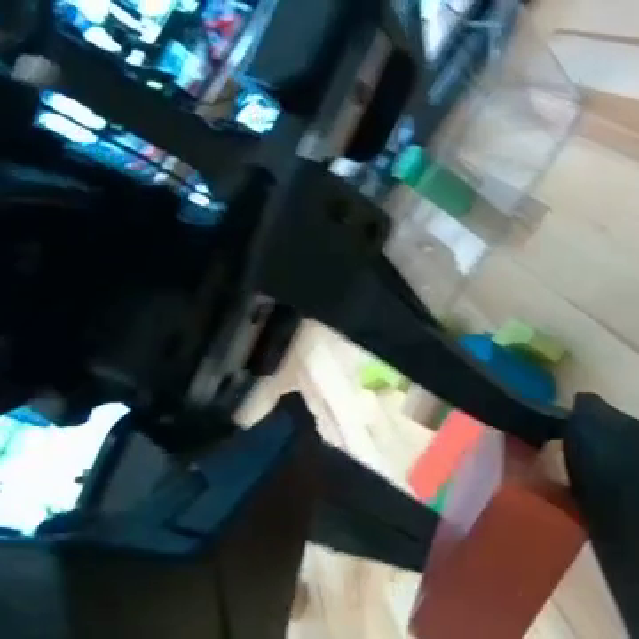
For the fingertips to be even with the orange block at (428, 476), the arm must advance 19.8 cm.
